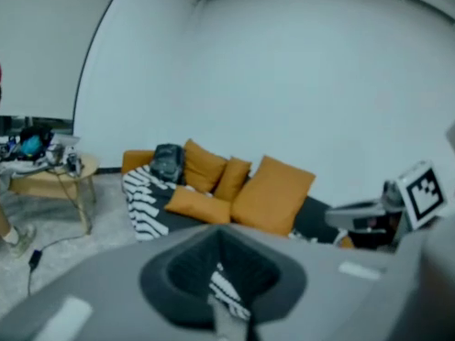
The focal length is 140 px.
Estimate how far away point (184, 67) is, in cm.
152.7
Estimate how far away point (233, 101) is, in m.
1.158
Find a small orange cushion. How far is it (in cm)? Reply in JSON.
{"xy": [197, 207], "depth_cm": 70.9}
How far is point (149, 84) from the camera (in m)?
1.412
